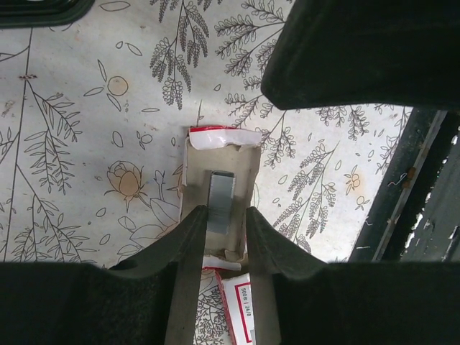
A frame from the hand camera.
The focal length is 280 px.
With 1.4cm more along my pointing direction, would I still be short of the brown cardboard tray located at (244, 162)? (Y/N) Y
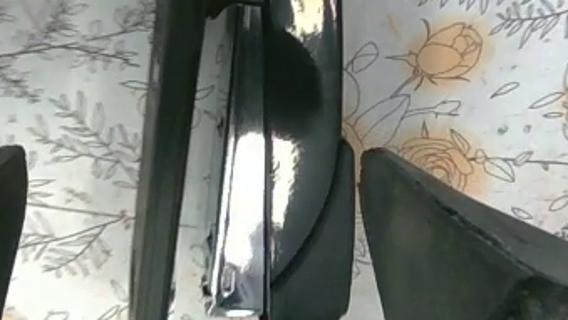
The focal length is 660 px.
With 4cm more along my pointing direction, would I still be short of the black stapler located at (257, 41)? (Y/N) N
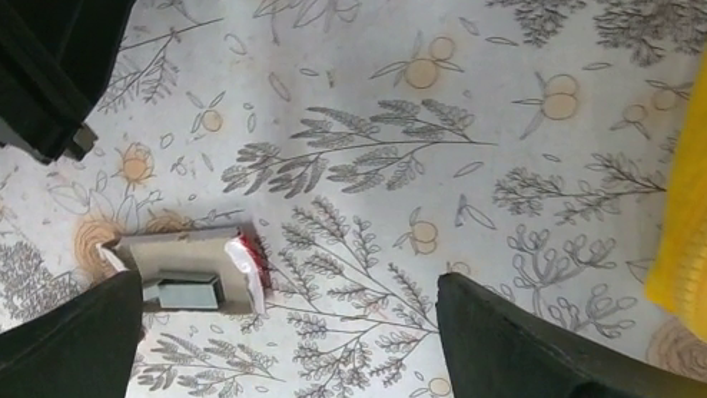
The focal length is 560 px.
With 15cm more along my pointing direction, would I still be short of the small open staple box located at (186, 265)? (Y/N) N
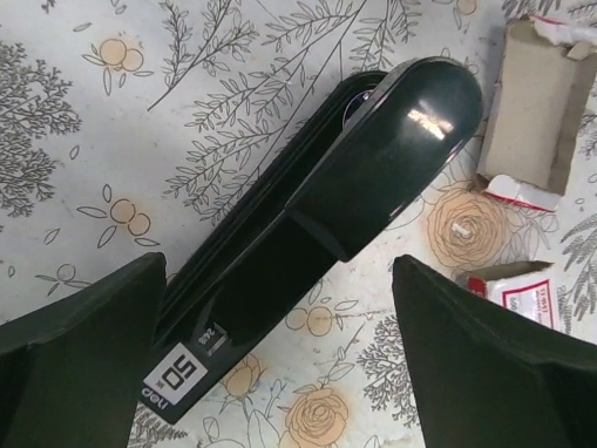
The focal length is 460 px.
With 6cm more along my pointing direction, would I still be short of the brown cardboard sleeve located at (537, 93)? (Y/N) Y
